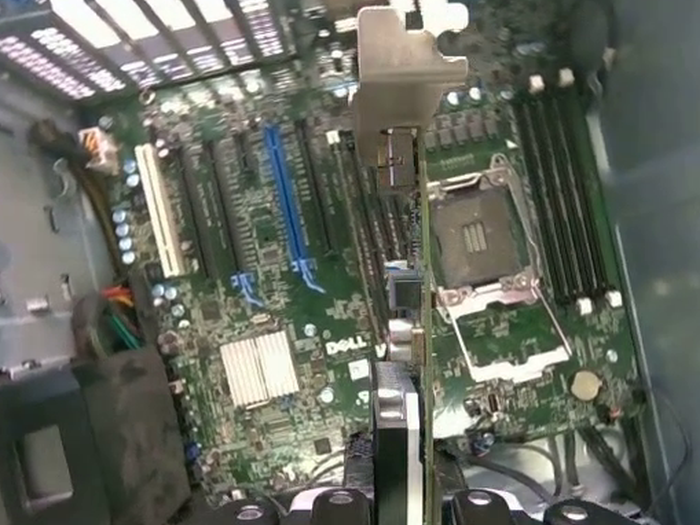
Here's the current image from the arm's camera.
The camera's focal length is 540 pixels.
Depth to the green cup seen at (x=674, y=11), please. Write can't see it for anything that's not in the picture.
can't see it
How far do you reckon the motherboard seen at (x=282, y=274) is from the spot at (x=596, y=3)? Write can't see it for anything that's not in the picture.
25.3 cm.
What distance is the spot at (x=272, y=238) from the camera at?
36.4 cm.
